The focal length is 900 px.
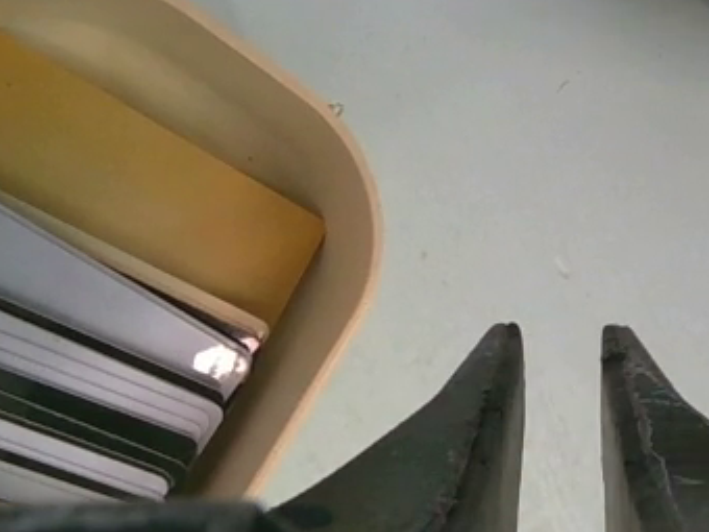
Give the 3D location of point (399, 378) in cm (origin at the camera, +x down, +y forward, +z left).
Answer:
(3.1, 25.6, -1.3)

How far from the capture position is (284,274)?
0.229 meters

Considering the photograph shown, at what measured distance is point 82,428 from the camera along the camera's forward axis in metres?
0.204

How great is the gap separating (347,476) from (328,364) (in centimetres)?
11.4

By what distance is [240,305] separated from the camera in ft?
0.738

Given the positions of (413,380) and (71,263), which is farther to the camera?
(413,380)

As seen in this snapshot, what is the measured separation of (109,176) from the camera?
21.6cm

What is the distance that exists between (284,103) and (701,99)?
16.0 centimetres

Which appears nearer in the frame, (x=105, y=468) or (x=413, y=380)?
(x=105, y=468)

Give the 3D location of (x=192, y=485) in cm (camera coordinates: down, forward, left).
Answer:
(4.9, 21.8, 3.5)

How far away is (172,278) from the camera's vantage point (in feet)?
0.711

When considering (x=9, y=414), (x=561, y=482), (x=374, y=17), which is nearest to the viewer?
(x=9, y=414)

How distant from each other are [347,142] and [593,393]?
0.126 metres

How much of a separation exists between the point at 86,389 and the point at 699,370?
0.631ft

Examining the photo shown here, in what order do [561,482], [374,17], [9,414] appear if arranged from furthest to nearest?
[561,482], [374,17], [9,414]

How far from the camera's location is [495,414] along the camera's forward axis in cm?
10.3

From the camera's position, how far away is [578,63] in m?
0.275

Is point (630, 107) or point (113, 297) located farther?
point (630, 107)

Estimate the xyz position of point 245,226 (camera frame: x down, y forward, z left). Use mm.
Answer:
(-10, 226, 25)

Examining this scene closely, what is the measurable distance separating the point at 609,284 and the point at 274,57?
0.123 metres

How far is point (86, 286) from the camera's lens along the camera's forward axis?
20.7 cm

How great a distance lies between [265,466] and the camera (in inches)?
7.83

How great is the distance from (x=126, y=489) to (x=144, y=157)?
0.073 meters
